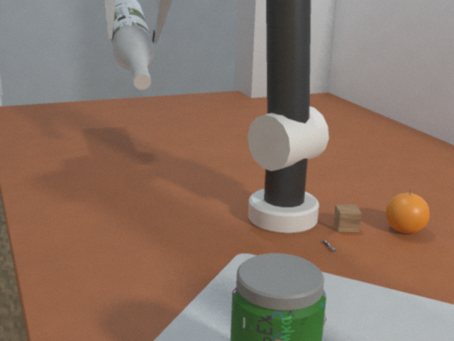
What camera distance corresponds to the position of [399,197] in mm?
925

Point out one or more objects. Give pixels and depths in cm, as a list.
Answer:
- block (347, 218): 92.6 cm
- bottle (133, 42): 109.7 cm

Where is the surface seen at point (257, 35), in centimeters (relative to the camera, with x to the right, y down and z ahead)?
(8.3, -37.2, 167.6)

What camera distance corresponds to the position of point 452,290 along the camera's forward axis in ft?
2.577

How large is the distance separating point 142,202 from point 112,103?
675 mm

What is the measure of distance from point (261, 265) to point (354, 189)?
23.17 inches

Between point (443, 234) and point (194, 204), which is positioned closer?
point (443, 234)

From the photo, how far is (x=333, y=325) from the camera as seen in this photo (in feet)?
2.300

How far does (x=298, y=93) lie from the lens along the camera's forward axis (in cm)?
87.4

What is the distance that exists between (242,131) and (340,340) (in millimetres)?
800

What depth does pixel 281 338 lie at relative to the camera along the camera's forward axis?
51.4cm

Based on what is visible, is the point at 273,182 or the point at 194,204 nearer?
the point at 273,182

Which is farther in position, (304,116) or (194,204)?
(194,204)

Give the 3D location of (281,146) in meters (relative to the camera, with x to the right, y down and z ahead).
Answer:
(0.079, -0.034, 0.876)

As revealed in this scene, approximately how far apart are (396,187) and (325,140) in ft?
0.875

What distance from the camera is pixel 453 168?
1228mm

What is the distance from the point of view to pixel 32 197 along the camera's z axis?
1024 mm

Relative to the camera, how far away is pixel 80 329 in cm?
68.1
